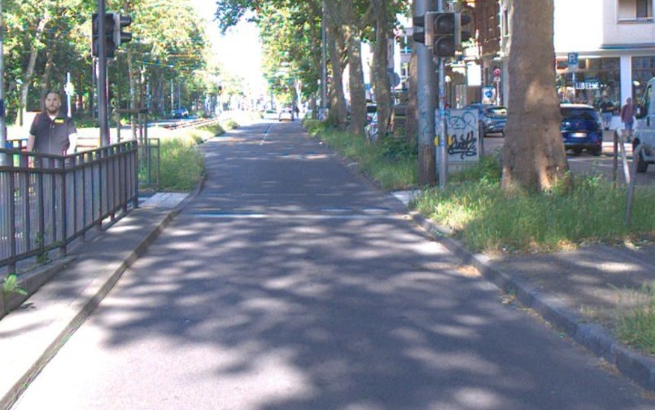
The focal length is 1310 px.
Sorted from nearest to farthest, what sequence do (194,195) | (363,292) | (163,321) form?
1. (163,321)
2. (363,292)
3. (194,195)

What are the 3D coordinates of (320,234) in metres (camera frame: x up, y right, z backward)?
(-0.36, -0.08, -17.35)

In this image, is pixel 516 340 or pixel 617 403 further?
pixel 516 340

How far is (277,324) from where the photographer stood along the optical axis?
10.0m

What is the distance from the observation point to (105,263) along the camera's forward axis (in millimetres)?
12970

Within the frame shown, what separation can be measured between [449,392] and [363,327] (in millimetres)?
2338

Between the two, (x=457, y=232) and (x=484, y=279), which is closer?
(x=484, y=279)

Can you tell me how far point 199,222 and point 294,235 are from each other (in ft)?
8.08

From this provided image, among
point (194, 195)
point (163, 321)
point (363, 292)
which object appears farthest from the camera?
point (194, 195)

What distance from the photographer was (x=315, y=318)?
1022 centimetres

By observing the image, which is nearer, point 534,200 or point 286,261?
point 286,261

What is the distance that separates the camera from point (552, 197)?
1715cm

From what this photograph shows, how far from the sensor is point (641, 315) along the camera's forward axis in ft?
28.0

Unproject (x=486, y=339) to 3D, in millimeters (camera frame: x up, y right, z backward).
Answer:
(-904, 1128, -9421)

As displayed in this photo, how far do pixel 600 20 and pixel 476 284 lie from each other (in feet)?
187

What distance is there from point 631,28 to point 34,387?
6269 cm

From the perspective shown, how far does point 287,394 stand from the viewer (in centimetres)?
744

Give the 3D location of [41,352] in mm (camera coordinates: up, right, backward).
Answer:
(-854, -1748, -8079)

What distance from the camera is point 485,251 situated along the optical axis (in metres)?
13.9

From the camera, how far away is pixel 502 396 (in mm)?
7407

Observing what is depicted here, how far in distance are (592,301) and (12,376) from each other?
184 inches

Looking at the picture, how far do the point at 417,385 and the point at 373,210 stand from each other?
44.4 feet

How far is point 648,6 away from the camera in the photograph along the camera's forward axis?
68.2 m
